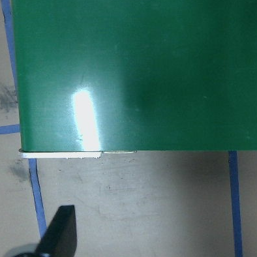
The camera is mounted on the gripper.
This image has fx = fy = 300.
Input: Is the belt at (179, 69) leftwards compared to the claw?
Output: nope
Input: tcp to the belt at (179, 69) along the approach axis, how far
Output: 12.7 cm more.
